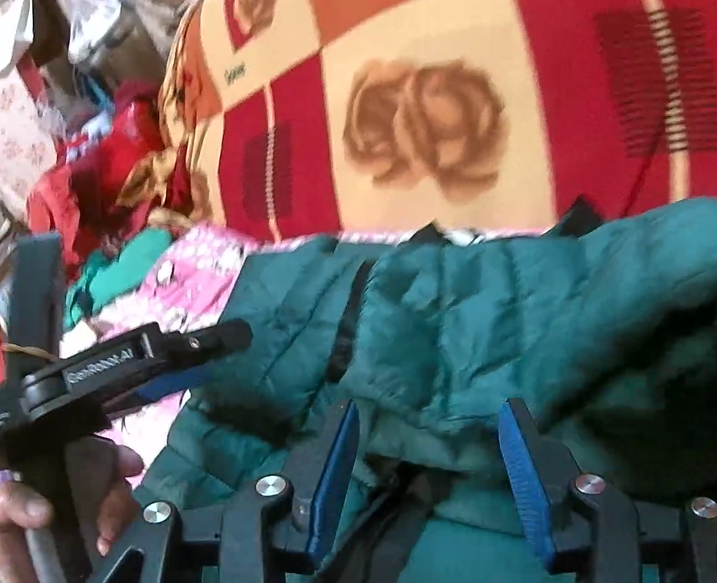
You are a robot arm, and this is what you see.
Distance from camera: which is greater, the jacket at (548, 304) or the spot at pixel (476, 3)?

spot at pixel (476, 3)

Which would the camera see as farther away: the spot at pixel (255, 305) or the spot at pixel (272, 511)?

spot at pixel (255, 305)

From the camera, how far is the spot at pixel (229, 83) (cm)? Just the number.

58.7

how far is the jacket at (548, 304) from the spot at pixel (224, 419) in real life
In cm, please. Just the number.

25.0

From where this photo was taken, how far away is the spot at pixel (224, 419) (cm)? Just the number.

29.2

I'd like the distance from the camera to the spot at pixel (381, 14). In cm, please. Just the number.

37.2

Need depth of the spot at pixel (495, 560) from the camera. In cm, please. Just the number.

14.4

